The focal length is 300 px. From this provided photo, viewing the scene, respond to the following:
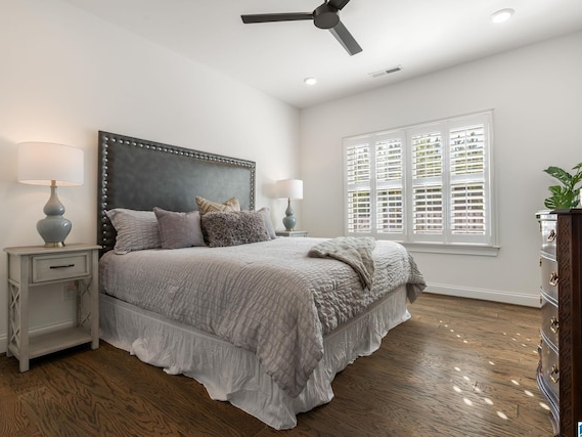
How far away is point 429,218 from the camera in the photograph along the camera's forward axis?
12.6 feet

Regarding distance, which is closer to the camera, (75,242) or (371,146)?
(75,242)

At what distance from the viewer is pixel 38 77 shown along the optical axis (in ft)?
7.65

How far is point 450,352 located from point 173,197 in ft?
9.41

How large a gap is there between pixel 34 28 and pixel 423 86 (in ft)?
13.4

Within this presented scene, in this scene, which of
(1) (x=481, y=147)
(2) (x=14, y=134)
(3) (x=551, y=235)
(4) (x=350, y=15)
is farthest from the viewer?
(1) (x=481, y=147)

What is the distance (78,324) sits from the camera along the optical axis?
2.51 m

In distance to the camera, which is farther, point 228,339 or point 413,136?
point 413,136

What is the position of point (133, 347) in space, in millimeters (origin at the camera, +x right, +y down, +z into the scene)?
(-1126, 921, 2117)

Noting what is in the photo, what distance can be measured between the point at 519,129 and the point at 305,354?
351 centimetres

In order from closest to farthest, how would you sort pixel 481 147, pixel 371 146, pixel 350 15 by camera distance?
1. pixel 350 15
2. pixel 481 147
3. pixel 371 146

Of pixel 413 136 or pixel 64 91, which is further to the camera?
pixel 413 136

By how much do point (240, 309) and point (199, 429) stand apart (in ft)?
1.82

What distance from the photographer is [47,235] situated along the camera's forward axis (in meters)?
2.14

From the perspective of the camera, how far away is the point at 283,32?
115 inches

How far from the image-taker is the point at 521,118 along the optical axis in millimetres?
3279

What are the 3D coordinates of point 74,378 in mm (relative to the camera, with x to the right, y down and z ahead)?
(-1331, 979, 1817)

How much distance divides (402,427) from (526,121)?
135 inches

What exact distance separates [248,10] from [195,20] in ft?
1.72

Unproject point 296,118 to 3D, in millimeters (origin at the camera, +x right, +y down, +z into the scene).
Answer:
(87, -1716, 5082)

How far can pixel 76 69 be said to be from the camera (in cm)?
254

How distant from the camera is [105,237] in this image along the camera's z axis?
2663mm

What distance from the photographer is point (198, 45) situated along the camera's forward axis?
3162 millimetres
